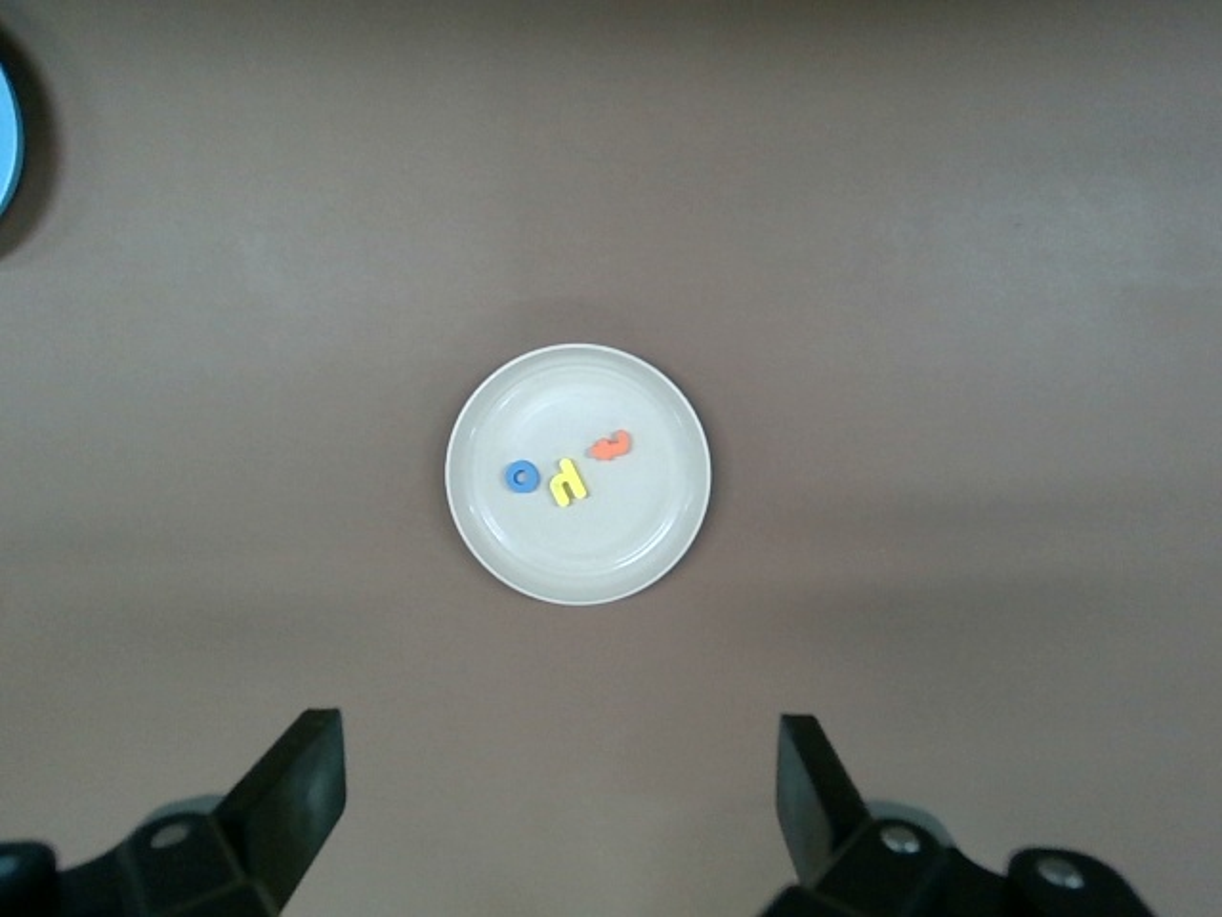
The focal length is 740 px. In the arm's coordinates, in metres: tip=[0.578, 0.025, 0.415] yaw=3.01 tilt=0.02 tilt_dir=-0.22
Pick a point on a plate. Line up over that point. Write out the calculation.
Plate: pixel (579, 469)
Spot straight below the gripper: (607, 477)
Offset right in the picture ≈ -0.021 m
Offset up in the picture ≈ 0.007 m
Picture right, in the arm's axes = (cos(yaw), sin(yaw)) = (cos(3.01), sin(3.01)) = (-0.991, 0.131)
Picture up, in the arm's axes = (-sin(yaw), cos(yaw)) = (-0.131, -0.991)
Move = offset right × picture right + offset up × picture up = -0.021 × (-0.991, 0.131) + 0.007 × (-0.131, -0.991) = (0.020, -0.010) m
New position = tip + move = (0.578, 0.025) + (0.020, -0.010) = (0.598, 0.015) m
Length of the move = √(0.020² + (-0.010)²) = 0.022 m
Lined up to begin with (within 0.02 m)? 0.022 ≥ 0.02, so no
